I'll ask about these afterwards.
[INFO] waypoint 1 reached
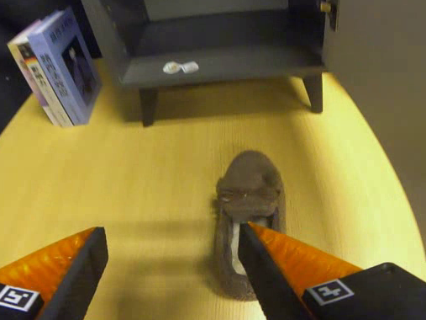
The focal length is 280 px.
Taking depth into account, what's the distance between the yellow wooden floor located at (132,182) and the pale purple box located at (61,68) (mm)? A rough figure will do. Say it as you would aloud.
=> Two hundred eighty-six millimetres.
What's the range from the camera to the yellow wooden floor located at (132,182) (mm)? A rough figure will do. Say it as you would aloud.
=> Four hundred sixty millimetres.
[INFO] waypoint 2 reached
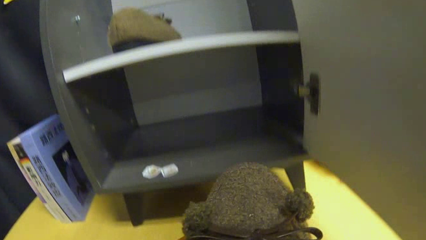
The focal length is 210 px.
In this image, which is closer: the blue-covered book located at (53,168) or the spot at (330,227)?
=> The spot at (330,227).
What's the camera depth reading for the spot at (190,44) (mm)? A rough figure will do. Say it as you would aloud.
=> Two hundred sixty-nine millimetres.
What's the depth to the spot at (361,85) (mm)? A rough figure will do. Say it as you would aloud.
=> One hundred eighty-five millimetres.
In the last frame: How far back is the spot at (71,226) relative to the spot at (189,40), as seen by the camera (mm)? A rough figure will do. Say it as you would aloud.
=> Seventy-eight millimetres.
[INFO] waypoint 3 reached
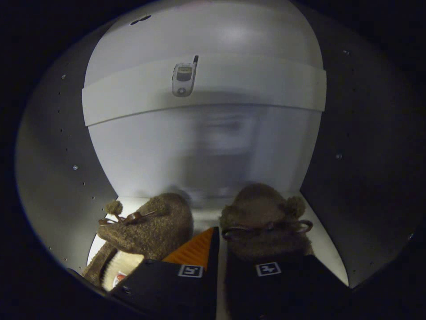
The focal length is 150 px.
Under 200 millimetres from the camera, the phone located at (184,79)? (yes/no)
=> Yes.
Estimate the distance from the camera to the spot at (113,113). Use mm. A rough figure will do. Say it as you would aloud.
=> One hundred forty-eight millimetres.
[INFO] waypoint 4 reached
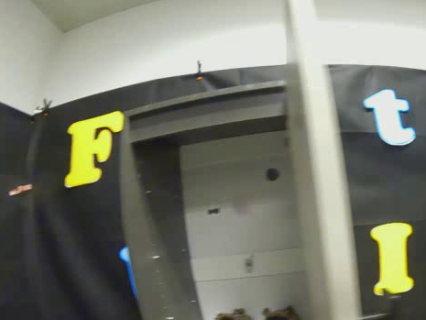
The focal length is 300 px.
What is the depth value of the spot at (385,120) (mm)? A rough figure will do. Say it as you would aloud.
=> One thousand seventy-four millimetres.
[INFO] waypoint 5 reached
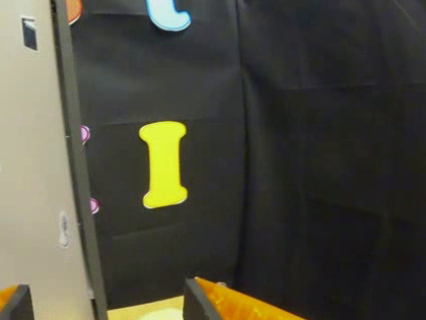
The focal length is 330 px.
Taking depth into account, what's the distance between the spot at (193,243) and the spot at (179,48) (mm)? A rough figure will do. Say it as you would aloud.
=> Eight hundred sixteen millimetres.
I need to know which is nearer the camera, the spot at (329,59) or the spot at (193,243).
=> The spot at (329,59).
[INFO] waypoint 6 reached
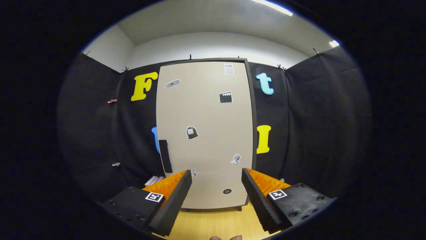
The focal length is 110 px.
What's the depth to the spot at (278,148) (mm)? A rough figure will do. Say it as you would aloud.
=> One thousand thirty-eight millimetres.
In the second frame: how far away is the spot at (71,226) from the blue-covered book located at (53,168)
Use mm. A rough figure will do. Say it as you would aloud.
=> One hundred sixty-seven millimetres.
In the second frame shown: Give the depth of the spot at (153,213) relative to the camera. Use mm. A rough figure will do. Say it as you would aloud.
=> Three hundred eighty-three millimetres.
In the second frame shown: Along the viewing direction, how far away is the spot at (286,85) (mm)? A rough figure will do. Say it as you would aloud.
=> Three hundred eighty-five millimetres.
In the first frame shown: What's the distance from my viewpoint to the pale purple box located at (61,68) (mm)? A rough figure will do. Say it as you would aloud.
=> Four hundred forty-three millimetres.
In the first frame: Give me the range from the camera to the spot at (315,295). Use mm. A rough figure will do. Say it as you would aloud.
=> Seventy-eight millimetres.
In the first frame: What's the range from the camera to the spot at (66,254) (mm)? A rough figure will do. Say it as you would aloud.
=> One hundred nine millimetres.
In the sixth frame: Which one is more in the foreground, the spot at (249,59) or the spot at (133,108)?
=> The spot at (133,108).
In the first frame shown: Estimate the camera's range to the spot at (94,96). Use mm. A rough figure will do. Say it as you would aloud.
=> Five hundred ninety-nine millimetres.
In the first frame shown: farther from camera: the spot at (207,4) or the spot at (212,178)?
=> The spot at (207,4).
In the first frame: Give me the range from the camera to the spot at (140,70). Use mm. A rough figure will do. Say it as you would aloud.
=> Four hundred sixty-one millimetres.
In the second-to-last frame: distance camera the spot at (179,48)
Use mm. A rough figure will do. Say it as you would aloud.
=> One thousand one hundred two millimetres.
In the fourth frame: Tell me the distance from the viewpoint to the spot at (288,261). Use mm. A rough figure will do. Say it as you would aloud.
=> Seven hundred forty-nine millimetres.
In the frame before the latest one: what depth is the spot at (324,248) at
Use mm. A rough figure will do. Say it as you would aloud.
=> One thousand twenty-one millimetres.
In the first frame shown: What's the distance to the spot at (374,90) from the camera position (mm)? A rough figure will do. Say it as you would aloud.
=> Two hundred eighty-eight millimetres.
